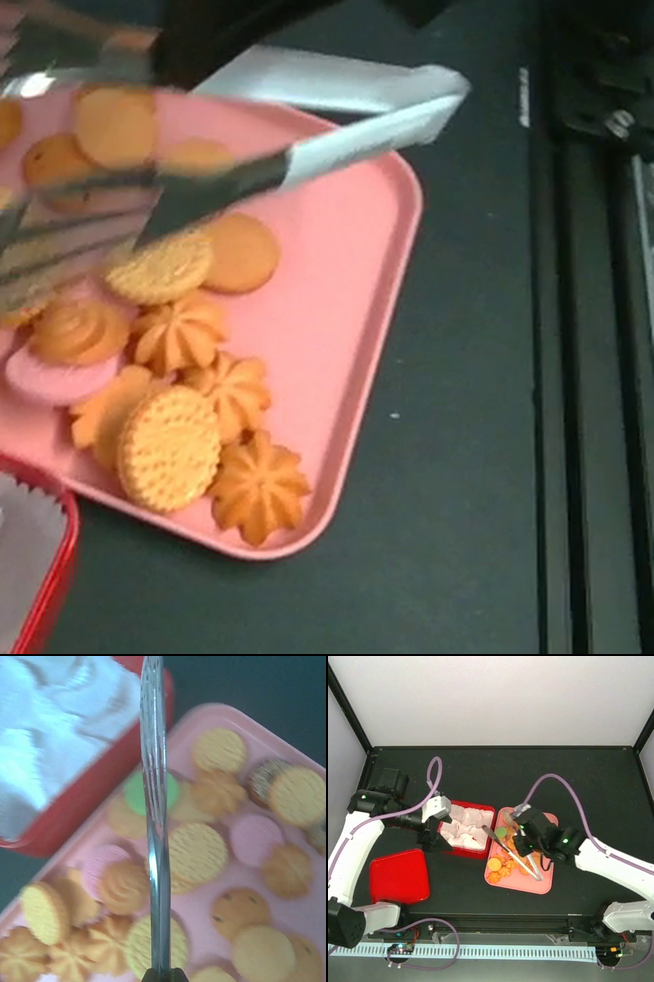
From the camera's viewpoint, the farther of the surface at <222, 599> and the red box at <29, 644> is the surface at <222, 599>.
From the camera's viewpoint, the farther of the surface at <386, 649> and the surface at <618, 253> is the surface at <618, 253>.
The surface at <443, 532> appears at a camera distance of 38.2 cm.
